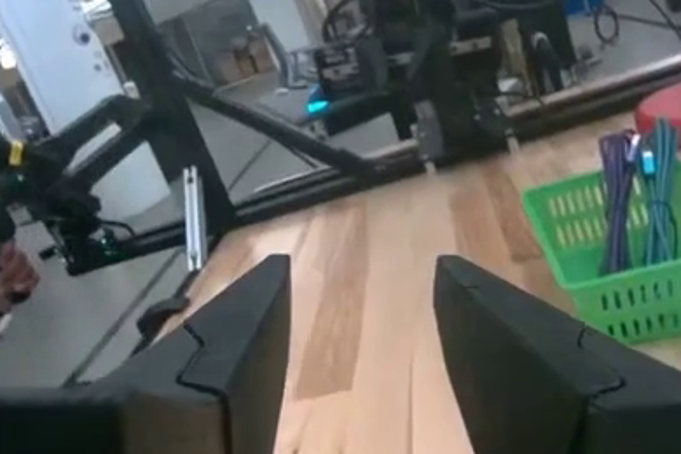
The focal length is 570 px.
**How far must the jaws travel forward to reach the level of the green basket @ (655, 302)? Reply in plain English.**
175 millimeters forward.

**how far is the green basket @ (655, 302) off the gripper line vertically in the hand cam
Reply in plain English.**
Target offset 120 millimeters down.

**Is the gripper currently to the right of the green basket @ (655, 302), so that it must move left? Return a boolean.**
False

